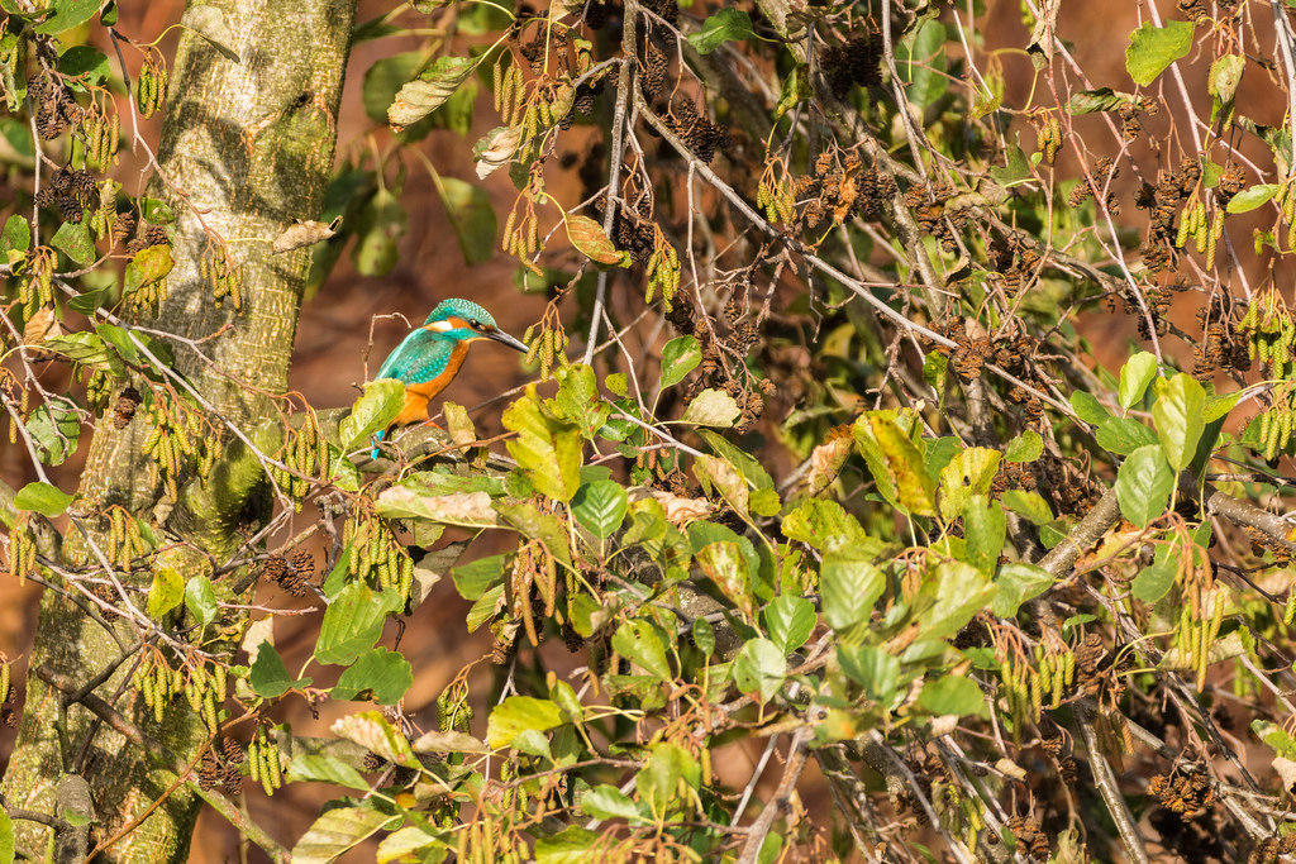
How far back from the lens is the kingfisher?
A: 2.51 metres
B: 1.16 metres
B
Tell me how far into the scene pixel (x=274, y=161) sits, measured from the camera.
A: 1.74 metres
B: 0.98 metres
B
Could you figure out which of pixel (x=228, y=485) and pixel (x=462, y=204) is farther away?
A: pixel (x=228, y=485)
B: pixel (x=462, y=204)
B
